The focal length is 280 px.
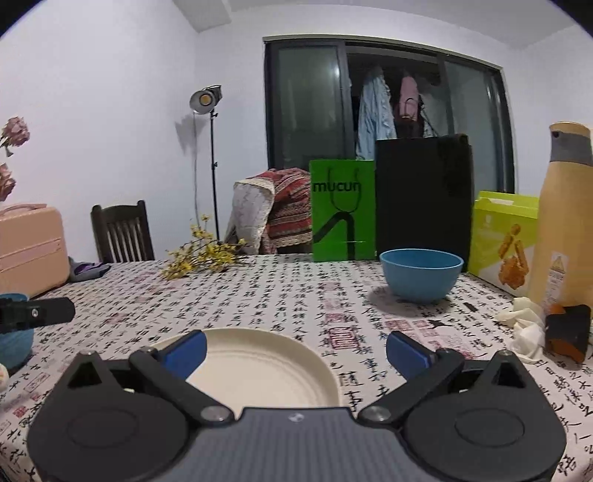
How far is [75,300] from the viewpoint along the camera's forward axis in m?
0.503

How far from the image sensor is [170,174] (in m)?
1.681

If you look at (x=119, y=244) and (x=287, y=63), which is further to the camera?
(x=287, y=63)

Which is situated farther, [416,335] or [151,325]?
[151,325]

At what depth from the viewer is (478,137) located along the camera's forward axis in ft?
6.599

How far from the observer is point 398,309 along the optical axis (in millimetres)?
425

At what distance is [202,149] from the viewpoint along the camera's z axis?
73.40 inches

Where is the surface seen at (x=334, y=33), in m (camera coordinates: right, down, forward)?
(0.316, -2.041, 1.733)

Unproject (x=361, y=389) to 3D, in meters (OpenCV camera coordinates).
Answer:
(0.063, 0.120, 0.249)

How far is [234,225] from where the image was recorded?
1.410 meters

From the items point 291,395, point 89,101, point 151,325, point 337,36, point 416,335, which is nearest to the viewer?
point 291,395

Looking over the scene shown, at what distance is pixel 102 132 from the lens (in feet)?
3.064

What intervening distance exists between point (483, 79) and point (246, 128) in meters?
2.429

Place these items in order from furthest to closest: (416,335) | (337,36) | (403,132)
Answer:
(403,132), (337,36), (416,335)

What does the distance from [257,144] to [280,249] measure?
108.4 centimetres

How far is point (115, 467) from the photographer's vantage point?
0.032m

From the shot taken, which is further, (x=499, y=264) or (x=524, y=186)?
(x=524, y=186)

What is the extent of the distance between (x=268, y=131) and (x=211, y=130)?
0.473m

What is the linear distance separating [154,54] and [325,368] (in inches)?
79.40

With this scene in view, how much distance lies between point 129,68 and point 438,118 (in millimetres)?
2959

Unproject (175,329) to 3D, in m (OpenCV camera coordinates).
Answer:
(-0.187, 0.094, 0.386)

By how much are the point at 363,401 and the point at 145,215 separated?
4.767ft

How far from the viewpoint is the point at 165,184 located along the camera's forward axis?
5.335ft
